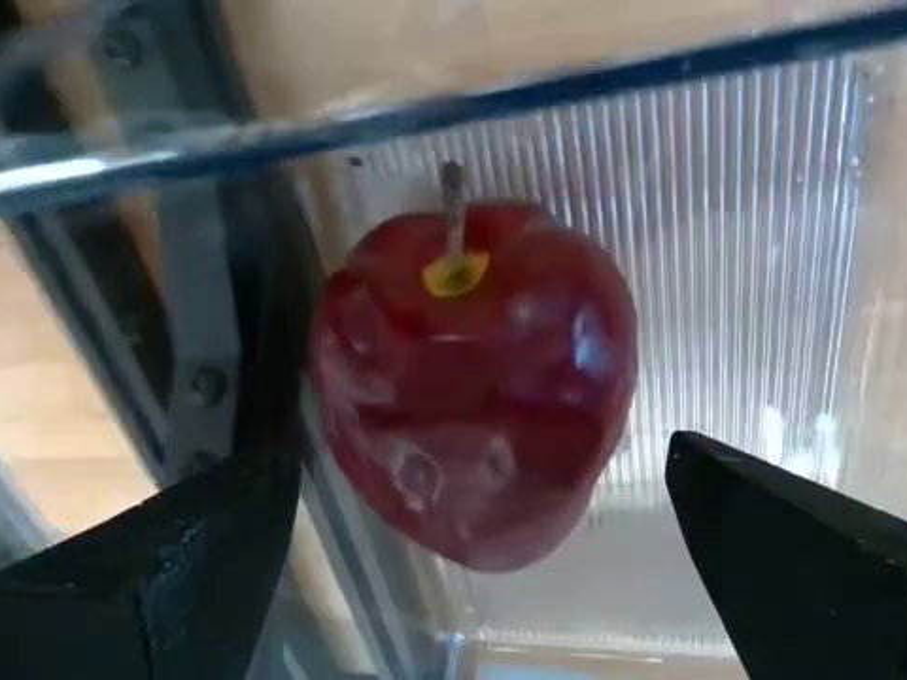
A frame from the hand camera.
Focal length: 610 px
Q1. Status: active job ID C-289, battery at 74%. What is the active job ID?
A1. The active job ID is C-289.

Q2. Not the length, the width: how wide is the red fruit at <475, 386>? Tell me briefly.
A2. For the red fruit at <475, 386>, the width is 6.6 cm.

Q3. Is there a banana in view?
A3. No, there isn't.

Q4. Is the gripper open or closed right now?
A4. It's open.

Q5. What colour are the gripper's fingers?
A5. Black.

